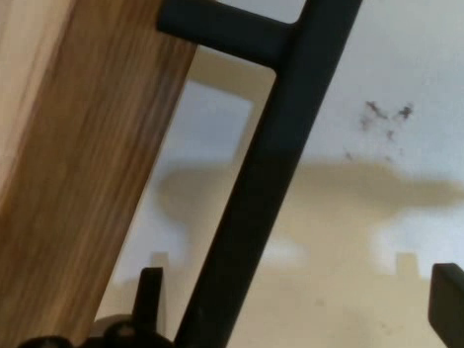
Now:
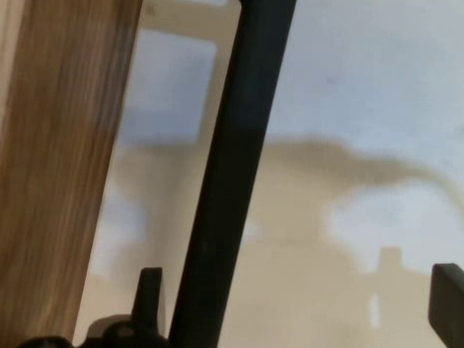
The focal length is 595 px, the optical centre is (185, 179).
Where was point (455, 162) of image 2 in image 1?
out of view
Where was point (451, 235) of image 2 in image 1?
out of view
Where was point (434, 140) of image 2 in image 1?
out of view
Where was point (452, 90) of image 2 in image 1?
out of view
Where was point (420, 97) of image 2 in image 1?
out of view
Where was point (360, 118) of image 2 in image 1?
out of view
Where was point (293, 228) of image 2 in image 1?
out of view
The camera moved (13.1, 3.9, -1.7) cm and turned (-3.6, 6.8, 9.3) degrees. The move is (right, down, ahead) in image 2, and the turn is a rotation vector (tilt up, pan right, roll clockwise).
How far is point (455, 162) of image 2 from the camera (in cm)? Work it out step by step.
Same point in image 1: out of view, so can't triangulate
Estimated depth ≈ 23.4 cm
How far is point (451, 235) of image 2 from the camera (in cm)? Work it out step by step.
Same point in image 1: out of view, so can't triangulate
Estimated depth ≈ 23.5 cm
